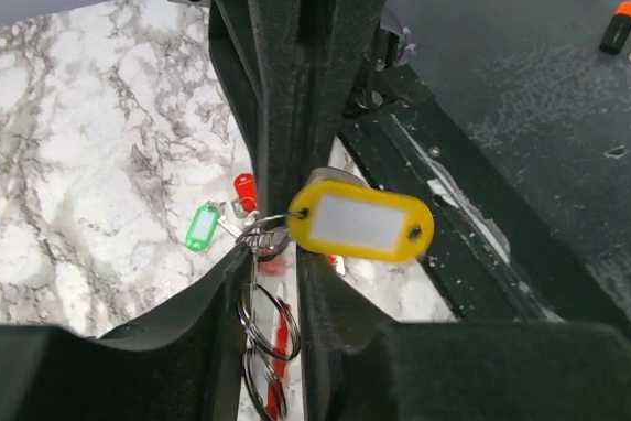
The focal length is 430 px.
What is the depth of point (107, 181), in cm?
43.6
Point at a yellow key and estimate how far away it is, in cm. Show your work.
Pixel: (344, 219)
Endpoints: (353, 256), (368, 187)
Apparent size = sqrt((368 - 353)^2 + (256 - 187)^2) = 71 px
Actual size: about 2.2 cm
Distance from the camera = focal length * actual size / apparent size = 430 * 2.2 / 71 = 13.3 cm
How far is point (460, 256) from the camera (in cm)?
39.1
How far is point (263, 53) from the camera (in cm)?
11.1
